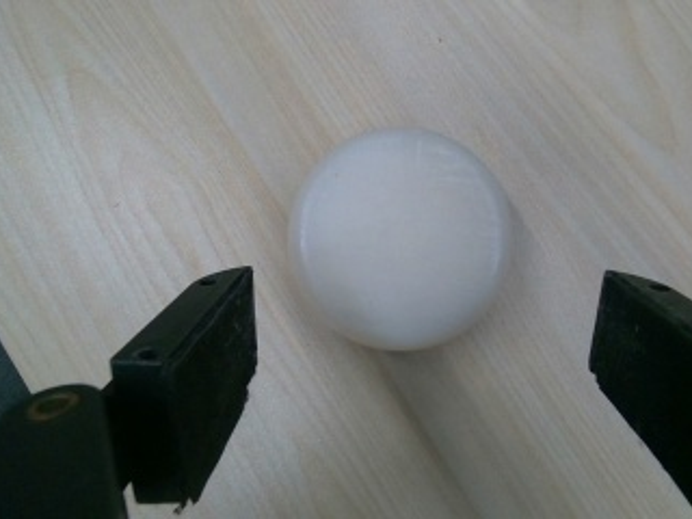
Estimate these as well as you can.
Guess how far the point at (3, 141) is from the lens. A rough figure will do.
~17 cm

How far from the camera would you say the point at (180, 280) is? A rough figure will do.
~17 cm

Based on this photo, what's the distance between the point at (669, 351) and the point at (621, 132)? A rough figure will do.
~12 cm

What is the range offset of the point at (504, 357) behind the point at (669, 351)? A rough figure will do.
~9 cm

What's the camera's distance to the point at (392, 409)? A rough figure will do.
~16 cm

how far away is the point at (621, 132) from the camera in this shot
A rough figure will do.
~16 cm

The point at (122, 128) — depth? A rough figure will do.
~17 cm

